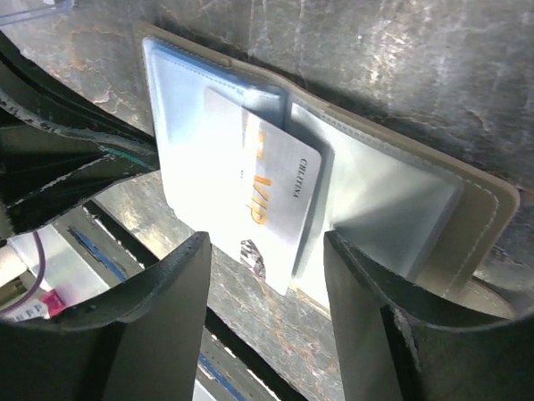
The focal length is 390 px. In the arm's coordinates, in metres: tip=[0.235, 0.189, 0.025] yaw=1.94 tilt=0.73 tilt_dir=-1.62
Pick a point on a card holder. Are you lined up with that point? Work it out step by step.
Card holder: at (466, 224)
Where the gripper would land if lowered vertically: (282, 227)
Error right in the image ≈ 0.061 m
Error up in the image ≈ 0.028 m
Image right, in the arm's axes = (cos(yaw), sin(yaw)) = (cos(1.94), sin(1.94)) = (-0.361, 0.933)
Image up, in the arm's axes = (-sin(yaw), cos(yaw)) = (-0.933, -0.361)
Move = error right × image right + error up × image up = 0.061 × (-0.361, 0.933) + 0.028 × (-0.933, -0.361) = (-0.048, 0.047) m
New position = tip + move = (0.235, 0.189) + (-0.048, 0.047) = (0.187, 0.236) m
Distance to move = √((-0.048)² + 0.047²) = 0.067 m
Lined up (within 0.02 m)? 0.067 ≥ 0.02, so no
